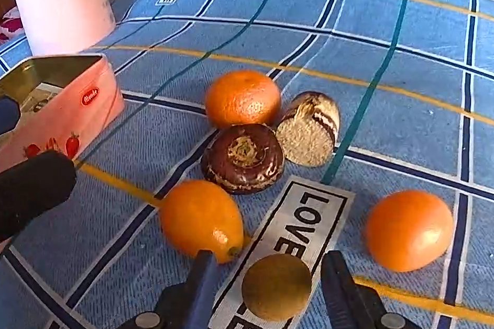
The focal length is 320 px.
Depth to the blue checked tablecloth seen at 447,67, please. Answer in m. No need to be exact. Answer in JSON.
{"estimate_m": 0.25}
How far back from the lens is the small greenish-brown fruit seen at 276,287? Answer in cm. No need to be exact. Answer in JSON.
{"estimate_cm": 11}
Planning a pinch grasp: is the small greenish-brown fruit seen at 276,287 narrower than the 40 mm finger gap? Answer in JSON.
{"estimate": true}
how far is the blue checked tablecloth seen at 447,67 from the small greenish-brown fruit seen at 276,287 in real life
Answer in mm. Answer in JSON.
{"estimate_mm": 258}
